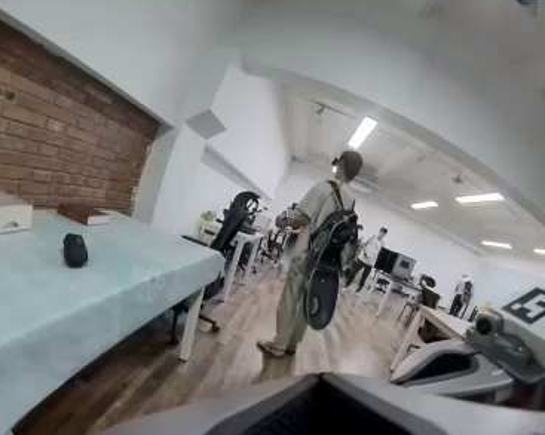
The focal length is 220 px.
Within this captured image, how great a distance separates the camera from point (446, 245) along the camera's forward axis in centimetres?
440.4

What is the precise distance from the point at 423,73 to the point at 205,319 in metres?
2.842

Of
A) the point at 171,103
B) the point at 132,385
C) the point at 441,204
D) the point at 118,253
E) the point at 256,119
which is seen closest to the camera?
the point at 118,253

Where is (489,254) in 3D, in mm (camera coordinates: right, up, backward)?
(5337, -647, -4017)

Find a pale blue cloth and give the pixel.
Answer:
(12, 299)

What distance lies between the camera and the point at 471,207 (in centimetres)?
390.2

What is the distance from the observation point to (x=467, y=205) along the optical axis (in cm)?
402.3

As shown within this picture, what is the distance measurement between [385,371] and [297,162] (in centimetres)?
497.3

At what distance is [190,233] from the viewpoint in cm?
263.0

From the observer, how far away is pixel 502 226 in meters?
3.605

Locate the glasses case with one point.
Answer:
(74, 248)

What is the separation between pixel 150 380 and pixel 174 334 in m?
0.462

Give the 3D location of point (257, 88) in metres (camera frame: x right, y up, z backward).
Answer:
(-0.220, 1.659, -2.830)

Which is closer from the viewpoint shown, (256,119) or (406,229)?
(256,119)

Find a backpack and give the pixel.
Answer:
(315, 254)

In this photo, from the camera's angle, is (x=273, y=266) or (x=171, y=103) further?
(x=273, y=266)

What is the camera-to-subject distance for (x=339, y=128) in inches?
164.53

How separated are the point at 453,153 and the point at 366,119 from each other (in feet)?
6.096

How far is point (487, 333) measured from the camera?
0.134 metres

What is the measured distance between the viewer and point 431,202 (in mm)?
4535
